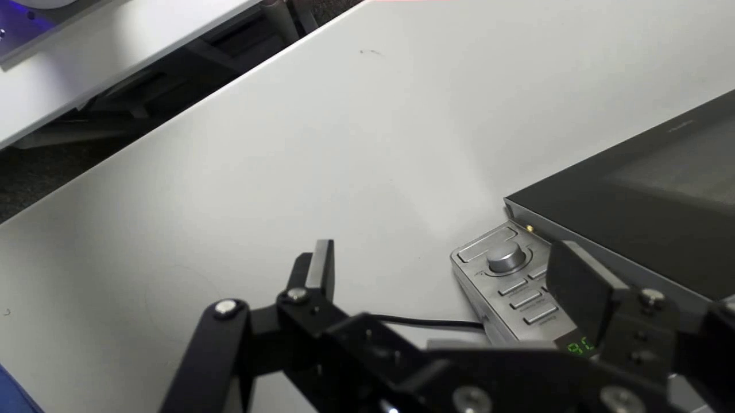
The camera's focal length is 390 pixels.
- What's the minimum gripper opening that fits around the round metallic knob @ (506, 256)? Give it in cm.
- approx. 3.0 centimeters
